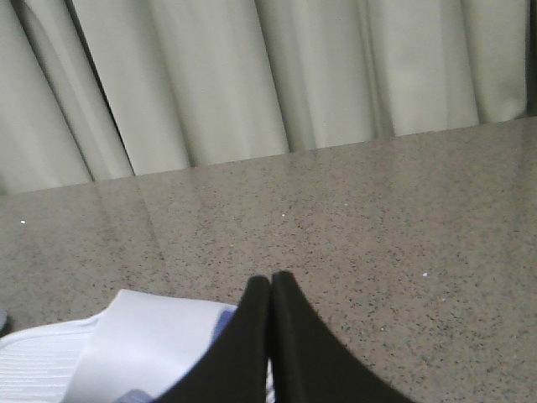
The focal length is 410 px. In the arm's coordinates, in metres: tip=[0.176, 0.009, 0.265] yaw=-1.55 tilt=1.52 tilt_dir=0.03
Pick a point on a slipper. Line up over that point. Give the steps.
Slipper: at (129, 352)
Going straight down, the gripper lands: below the picture
Offset right in the picture ~ -0.106 m
Offset up in the picture ~ 0.098 m
Picture right, in the arm's axes = (cos(yaw), sin(yaw)) = (cos(-1.55), sin(-1.55)) = (0.021, -1.000)
Picture up, in the arm's axes = (-sin(yaw), cos(yaw)) = (1.000, 0.021)
Move = offset right * picture right + offset up * picture up = -0.106 * (0.021, -1.000) + 0.098 * (1.000, 0.021) = (0.096, 0.108) m
Target = tip + move = (0.176, 0.009) + (0.096, 0.108) = (0.272, 0.117) m
Length of the move = sqrt(0.096**2 + 0.108**2) = 0.144 m
Lined up before the move (within 0.02 m)? 0.144 >= 0.02, so no
